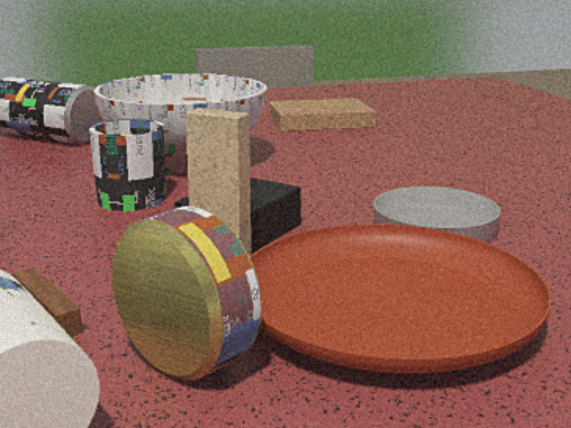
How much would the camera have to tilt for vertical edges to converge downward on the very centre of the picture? 70°.
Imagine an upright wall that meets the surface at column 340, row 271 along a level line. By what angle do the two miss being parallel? 90°.
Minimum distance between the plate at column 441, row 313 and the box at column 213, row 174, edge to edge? 18 millimeters.
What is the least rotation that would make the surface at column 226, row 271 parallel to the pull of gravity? 34°.
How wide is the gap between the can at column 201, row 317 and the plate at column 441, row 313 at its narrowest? 12 millimeters.
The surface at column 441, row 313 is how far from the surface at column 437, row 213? 180 millimeters.
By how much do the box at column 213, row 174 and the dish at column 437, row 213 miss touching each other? 111 millimeters.
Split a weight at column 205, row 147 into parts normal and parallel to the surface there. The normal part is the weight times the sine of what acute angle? 0°.
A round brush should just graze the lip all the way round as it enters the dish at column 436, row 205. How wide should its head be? 96 millimeters.
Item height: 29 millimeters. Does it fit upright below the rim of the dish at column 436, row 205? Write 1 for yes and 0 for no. 0
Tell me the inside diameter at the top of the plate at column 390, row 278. 183 millimeters.
